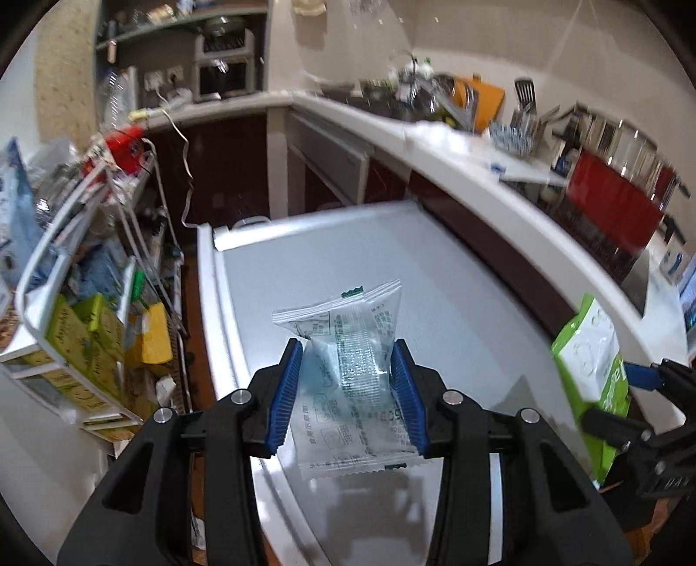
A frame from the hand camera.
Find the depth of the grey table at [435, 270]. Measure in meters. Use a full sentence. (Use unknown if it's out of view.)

The distance from the camera to the grey table at [435, 270] is 0.355 metres.

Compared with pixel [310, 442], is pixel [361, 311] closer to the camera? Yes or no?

No

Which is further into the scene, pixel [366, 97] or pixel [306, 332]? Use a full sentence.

Of the pair pixel [366, 97] and pixel [306, 332], the one farther out is pixel [366, 97].

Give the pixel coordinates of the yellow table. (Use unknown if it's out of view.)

unknown

